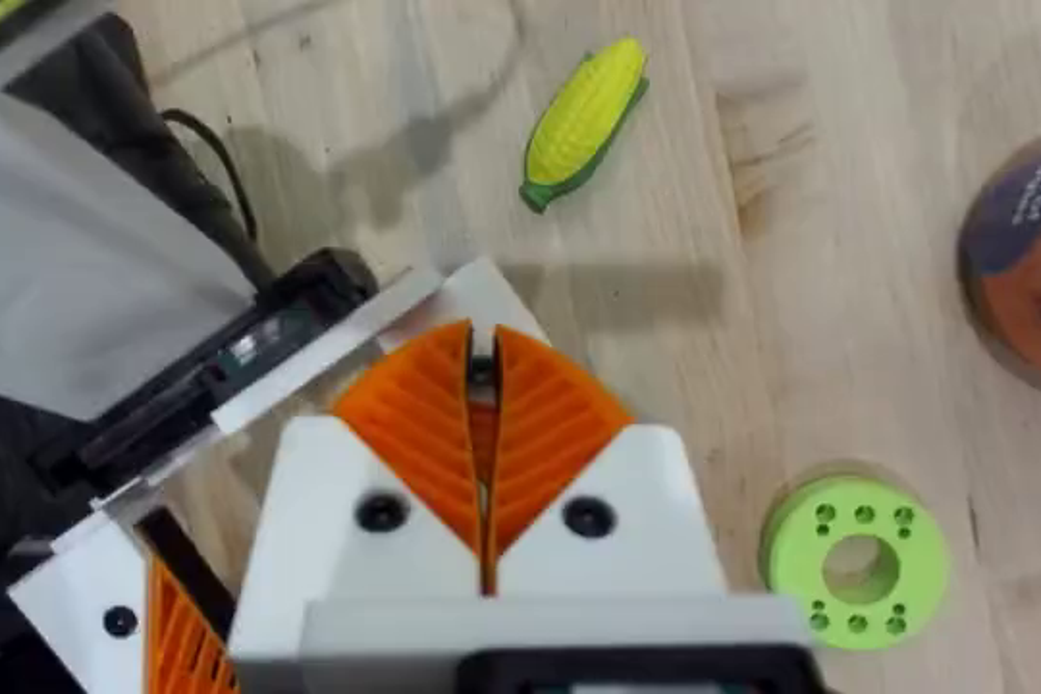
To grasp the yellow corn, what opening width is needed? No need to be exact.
approx. 3 cm
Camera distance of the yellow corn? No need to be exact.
approx. 33 cm
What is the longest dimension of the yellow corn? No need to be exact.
approx. 9 cm
